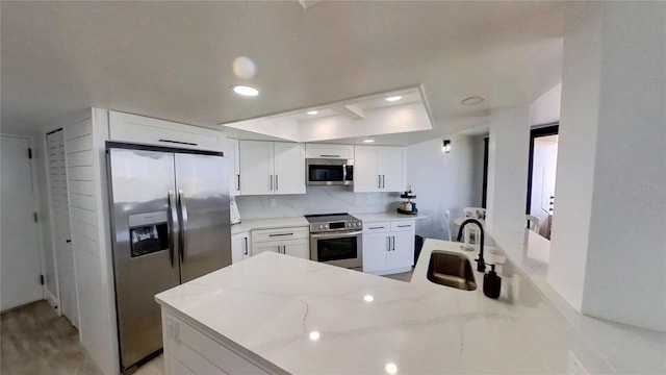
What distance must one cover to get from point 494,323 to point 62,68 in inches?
87.8

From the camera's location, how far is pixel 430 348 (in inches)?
31.9

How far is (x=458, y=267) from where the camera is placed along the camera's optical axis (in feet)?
6.20

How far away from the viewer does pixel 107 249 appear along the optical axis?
172 cm

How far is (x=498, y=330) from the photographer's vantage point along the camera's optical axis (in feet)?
2.97

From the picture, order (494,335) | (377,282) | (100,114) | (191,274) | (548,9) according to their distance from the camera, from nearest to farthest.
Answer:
(548,9) < (494,335) < (377,282) < (100,114) < (191,274)

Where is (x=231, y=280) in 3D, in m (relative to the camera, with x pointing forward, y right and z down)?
(1.35, -0.61, 0.56)

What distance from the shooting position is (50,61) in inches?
38.4

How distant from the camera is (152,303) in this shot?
1.91 meters

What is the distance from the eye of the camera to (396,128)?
2.62m

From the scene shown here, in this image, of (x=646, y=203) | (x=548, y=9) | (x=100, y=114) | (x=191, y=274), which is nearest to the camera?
(x=646, y=203)

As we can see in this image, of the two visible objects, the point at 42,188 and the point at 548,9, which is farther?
the point at 42,188

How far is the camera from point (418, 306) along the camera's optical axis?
3.51ft

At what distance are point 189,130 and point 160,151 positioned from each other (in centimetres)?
40

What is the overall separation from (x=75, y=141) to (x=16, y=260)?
2.19 m

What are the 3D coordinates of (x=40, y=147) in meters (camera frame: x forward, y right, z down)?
(2.63, -3.41, -0.47)

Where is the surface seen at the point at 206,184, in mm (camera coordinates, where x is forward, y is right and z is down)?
(2264, -1266, -26)

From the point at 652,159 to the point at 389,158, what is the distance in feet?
10.5

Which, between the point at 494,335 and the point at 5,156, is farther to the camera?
the point at 5,156

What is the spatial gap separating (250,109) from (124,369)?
2.27 meters

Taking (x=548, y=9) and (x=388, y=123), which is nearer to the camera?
(x=548, y=9)

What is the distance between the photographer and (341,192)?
3.96m

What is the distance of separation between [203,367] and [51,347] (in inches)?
93.0
